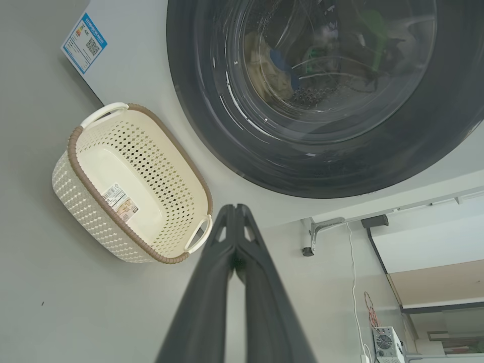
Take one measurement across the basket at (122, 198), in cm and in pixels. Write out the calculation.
Actual span ≈ 24.6 cm
Edges: (86, 228), (183, 150)
Apparent span = √((183 - 86)² + (228 - 150)²) = 124 px
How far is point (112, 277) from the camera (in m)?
0.474
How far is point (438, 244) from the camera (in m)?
3.244
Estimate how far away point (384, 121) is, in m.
0.400
